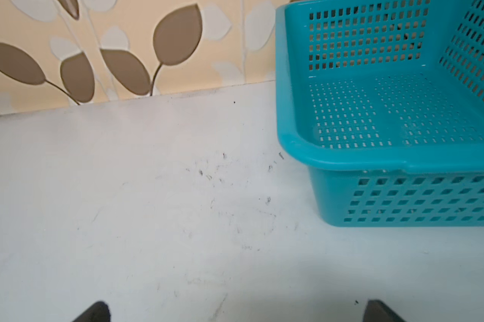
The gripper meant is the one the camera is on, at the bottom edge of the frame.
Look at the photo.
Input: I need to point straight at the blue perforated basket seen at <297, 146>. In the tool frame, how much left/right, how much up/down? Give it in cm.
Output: 4.2 centimeters right / 2.8 centimeters up
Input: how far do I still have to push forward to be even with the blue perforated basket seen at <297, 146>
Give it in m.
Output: 0.095 meters
